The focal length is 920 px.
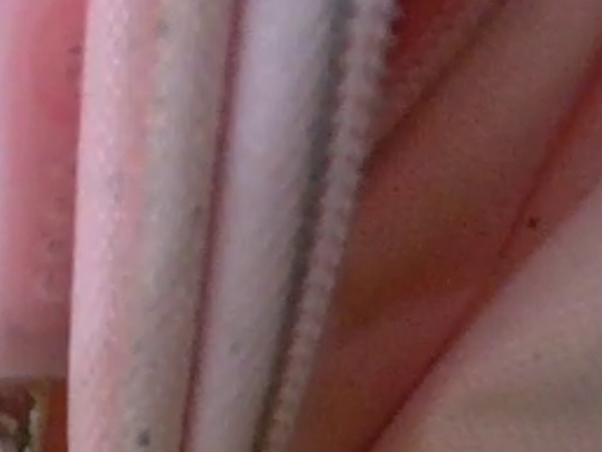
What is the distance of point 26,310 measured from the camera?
0.266ft

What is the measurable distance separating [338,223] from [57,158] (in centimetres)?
2.6

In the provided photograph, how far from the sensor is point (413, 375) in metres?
0.09

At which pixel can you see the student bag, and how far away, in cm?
[563,392], 8.1 cm

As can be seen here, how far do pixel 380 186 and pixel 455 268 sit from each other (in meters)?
0.01

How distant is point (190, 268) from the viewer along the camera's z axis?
0.226 ft

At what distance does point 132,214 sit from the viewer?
0.07m

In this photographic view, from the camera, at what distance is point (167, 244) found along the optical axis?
0.222 ft

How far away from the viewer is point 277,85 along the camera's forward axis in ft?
0.22

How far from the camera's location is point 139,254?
0.223 feet

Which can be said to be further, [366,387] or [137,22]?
[366,387]

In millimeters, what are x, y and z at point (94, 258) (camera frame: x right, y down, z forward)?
(-16, 3, 70)

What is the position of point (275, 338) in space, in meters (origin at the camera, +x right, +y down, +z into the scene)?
(-0.002, 0.009, 0.071)

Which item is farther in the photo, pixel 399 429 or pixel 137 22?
pixel 399 429

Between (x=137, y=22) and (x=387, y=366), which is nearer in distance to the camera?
(x=137, y=22)

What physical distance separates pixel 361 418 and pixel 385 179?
0.90 inches

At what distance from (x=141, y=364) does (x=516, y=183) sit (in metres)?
0.04

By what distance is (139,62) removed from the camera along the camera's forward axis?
0.07 metres
